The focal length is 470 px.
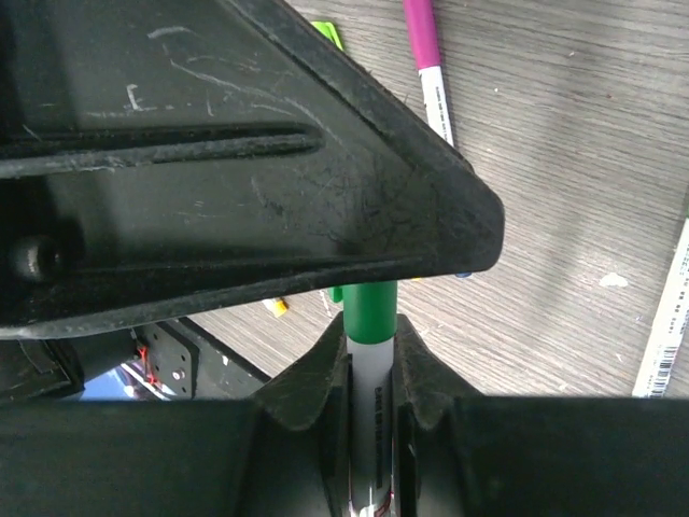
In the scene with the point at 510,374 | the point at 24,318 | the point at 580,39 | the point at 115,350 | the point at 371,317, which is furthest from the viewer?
the point at 115,350

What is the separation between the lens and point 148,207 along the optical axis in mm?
75

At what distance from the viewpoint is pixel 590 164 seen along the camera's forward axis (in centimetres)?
18.5

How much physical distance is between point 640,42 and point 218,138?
0.168m

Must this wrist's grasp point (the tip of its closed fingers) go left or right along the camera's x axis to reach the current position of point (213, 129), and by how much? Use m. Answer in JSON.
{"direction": "left", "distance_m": 0.028}

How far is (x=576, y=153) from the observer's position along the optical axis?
0.614ft

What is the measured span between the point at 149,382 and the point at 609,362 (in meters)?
0.441

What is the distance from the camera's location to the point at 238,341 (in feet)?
1.271

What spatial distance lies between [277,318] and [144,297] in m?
0.276

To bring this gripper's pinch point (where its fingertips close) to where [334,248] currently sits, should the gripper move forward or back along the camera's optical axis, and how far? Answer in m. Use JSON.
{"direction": "back", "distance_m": 0.069}

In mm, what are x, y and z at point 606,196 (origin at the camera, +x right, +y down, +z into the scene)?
(109, -26, 185)

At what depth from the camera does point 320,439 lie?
2.46 inches

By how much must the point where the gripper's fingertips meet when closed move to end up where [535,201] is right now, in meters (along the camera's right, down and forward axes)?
(0.078, -0.045, 0.055)

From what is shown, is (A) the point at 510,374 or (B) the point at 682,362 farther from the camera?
(A) the point at 510,374

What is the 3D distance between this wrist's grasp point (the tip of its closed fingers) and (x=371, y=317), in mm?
50

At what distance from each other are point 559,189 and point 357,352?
0.456 ft

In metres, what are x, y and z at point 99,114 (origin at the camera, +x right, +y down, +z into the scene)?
(-0.036, -0.021, 0.071)

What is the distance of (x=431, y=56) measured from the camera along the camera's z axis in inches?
7.97

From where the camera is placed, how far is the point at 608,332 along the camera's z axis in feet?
0.662

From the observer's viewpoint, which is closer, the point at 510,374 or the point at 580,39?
the point at 580,39

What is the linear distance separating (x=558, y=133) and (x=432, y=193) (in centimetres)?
14.0

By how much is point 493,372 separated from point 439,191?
0.639 feet

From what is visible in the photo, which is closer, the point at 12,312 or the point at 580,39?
the point at 12,312

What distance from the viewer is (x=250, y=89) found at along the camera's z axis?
0.071 metres

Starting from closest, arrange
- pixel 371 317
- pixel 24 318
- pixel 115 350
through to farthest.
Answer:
pixel 24 318 < pixel 371 317 < pixel 115 350

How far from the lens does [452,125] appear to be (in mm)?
216

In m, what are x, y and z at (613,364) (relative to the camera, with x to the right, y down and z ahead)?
(0.125, 0.049, 0.206)
